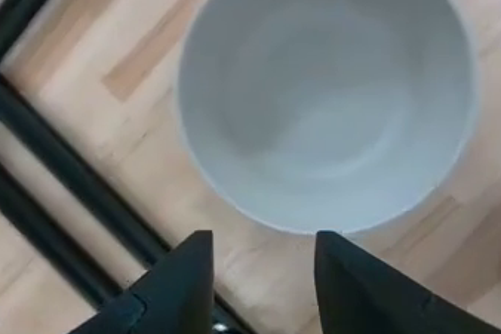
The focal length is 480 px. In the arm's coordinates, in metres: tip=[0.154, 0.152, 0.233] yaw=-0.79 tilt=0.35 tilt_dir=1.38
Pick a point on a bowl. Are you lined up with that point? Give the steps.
Bowl: pixel (328, 89)
Going straight down, the gripper lands at: (309, 178)
Offset right in the picture ≈ 0.012 m
Offset up in the picture ≈ 0.062 m
Picture right, in the arm's axes = (cos(yaw), sin(yaw)) = (cos(-0.79), sin(-0.79)) = (0.704, -0.710)
Picture up, in the arm's axes = (-sin(yaw), cos(yaw)) = (0.710, 0.704)
Move = offset right × picture right + offset up × picture up = 0.012 × (0.704, -0.710) + 0.062 × (0.710, 0.704) = (0.052, 0.035) m
Goal = tip + move = (0.154, 0.152) + (0.052, 0.035) = (0.206, 0.187) m
Length of the move = √(0.052² + 0.035²) = 0.063 m
Lined up (within 0.02 m)? 0.063 ≥ 0.02, so no
